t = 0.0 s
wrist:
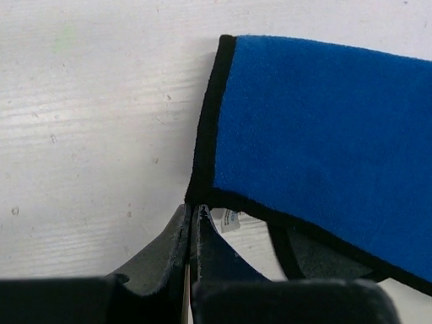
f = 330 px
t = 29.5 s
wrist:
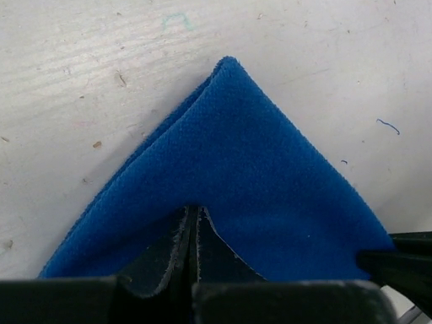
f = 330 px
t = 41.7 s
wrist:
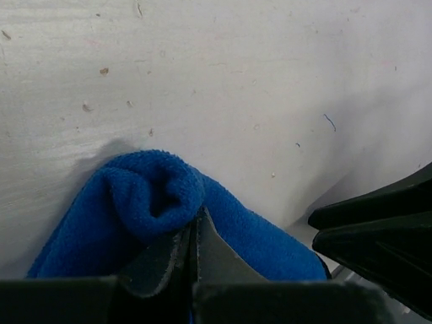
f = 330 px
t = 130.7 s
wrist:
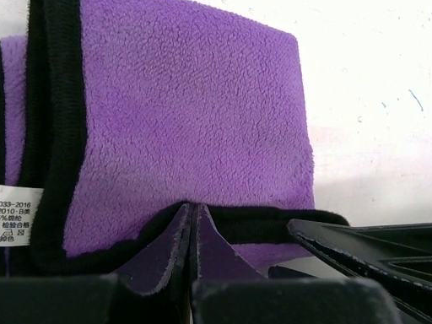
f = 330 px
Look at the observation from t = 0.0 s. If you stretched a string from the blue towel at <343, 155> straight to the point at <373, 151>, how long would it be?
2.1 centimetres
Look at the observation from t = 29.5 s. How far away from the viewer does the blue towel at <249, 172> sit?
15.5 centimetres
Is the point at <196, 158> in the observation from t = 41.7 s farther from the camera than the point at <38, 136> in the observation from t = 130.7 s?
yes
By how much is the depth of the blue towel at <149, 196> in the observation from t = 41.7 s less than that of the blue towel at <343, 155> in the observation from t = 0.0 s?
7.6 centimetres
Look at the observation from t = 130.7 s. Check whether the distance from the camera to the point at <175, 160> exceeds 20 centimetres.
no
